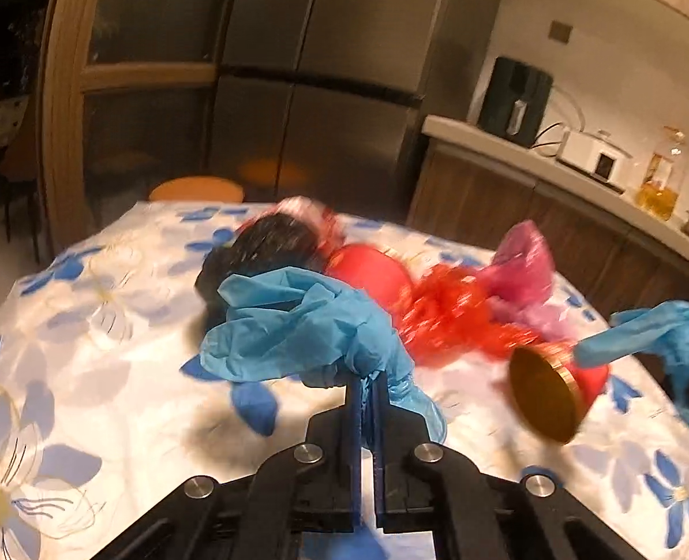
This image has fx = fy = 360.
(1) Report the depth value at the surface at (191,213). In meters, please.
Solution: 0.455m
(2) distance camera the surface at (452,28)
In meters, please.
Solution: 0.763m
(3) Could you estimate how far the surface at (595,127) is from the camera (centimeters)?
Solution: 105.6cm
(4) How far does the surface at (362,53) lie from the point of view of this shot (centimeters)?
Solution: 77.9cm
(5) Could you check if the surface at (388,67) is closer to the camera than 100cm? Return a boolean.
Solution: True
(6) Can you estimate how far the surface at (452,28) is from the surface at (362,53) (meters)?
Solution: 0.270m
